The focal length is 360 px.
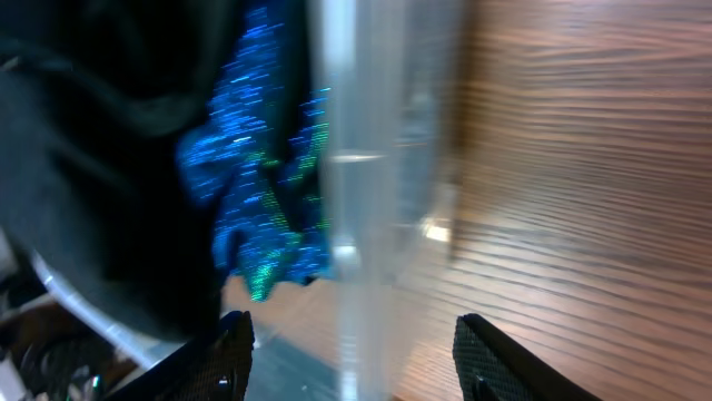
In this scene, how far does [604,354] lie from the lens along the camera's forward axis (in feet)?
0.655

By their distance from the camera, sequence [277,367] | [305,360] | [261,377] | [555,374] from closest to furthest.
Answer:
[555,374], [305,360], [277,367], [261,377]

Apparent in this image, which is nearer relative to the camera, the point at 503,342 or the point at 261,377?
the point at 503,342

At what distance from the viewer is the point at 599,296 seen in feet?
0.622

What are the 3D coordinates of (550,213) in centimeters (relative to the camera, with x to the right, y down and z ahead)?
(10.3, 0.7, 18.7)

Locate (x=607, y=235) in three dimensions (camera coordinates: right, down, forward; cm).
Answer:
(12.6, 1.8, 17.6)

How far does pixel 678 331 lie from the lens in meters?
0.175

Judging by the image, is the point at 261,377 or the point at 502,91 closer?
the point at 502,91

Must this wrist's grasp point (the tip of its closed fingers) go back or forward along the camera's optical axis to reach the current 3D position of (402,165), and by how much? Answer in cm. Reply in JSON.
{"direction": "forward", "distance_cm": 12.4}

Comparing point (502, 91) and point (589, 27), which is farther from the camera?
point (502, 91)

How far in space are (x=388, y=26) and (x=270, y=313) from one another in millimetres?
302

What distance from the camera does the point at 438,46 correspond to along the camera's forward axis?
186 mm

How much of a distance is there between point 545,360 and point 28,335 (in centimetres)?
51.1

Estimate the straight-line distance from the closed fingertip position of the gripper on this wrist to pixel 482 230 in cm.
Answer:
14.0

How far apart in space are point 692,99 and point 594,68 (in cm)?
3.7

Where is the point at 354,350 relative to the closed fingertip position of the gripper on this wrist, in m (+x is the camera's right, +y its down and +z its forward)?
(0.002, 0.101, 0.228)

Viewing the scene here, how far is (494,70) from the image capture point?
0.176 m

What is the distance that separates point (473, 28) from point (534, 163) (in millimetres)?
73

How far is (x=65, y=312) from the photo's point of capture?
1.396 feet

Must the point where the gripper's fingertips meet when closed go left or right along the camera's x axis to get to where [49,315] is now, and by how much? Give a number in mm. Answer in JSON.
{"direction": "left", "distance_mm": 355}

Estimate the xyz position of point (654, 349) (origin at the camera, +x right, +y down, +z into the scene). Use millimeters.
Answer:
(156, 77, 184)

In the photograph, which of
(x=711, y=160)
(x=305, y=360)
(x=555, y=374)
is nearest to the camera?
(x=555, y=374)

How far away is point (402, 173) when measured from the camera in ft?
0.722

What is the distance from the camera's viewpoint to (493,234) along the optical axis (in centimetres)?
20.9

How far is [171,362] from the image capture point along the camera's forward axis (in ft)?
0.211

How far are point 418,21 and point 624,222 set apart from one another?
14.1 centimetres

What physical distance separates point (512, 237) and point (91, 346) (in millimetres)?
505
